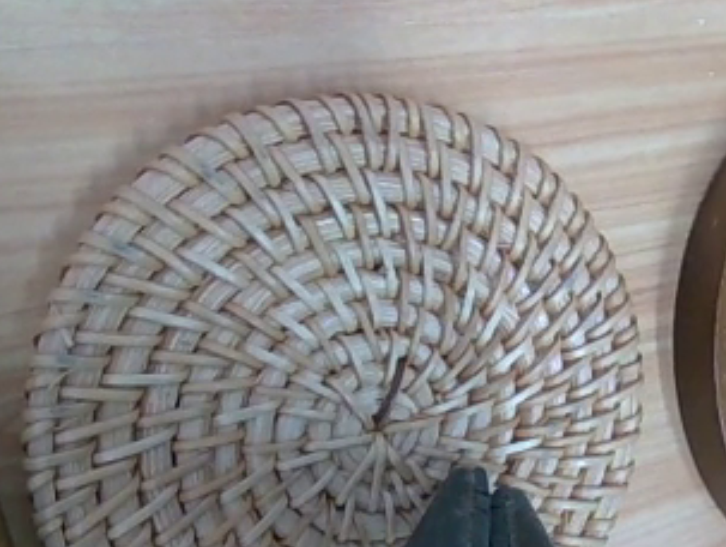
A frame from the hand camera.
Is pixel 451,128 less than 8 centimetres from the camera? Return a boolean. Answer: False
Depth ordering question: pixel 53,128 in front of pixel 466,29 relative to the camera? Return a boolean. Answer: True
Pixel 336,46 to pixel 480,533, how far in centimeters? A rough figure will do. Digits only. Answer: 8
camera to pixel 425,3 distance pls
Measure in centimeters. A rough figure will do. Digits only. Answer: 15
Camera-to-pixel 571,478 range in centimeters? A rough figure will do. Digits only. Answer: 15
